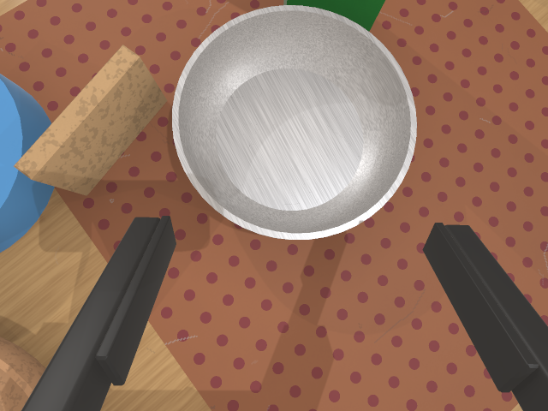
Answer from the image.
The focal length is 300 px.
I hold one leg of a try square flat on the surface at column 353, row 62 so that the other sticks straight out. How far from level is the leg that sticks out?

29°

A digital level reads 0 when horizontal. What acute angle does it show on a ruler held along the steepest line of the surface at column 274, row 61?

41°

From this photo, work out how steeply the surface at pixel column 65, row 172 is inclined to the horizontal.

90°

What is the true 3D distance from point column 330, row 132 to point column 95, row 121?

10.9 centimeters

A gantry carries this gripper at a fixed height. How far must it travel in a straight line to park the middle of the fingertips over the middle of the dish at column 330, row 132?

5.2 centimeters

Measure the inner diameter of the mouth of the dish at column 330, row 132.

10.2 centimeters

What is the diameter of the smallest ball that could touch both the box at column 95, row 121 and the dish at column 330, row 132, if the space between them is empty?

1.4 centimeters

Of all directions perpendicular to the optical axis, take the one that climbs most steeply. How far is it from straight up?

82°

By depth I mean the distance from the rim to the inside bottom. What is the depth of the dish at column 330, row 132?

2.6 centimeters

